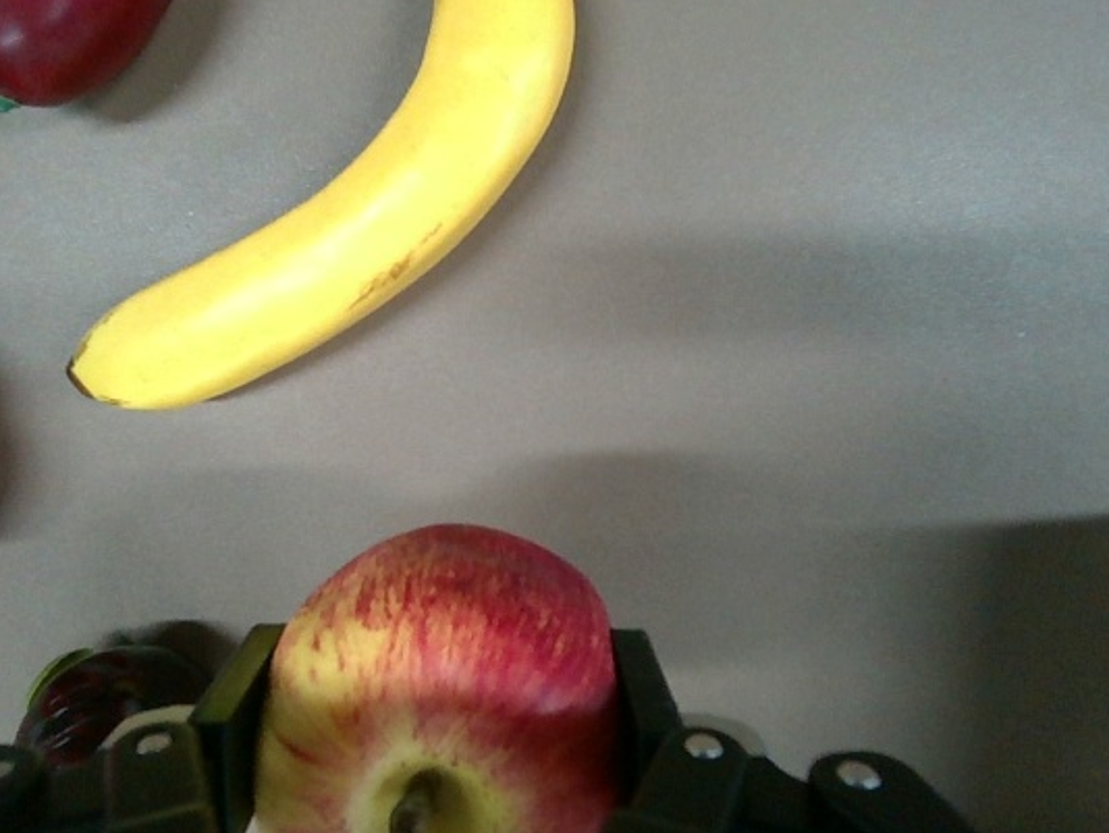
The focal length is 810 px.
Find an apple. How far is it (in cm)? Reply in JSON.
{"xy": [443, 719], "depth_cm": 12.3}
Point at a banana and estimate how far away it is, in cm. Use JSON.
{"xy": [300, 279], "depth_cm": 20.9}
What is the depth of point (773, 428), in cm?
24.7
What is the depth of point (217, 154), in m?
0.243
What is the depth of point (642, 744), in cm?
12.1
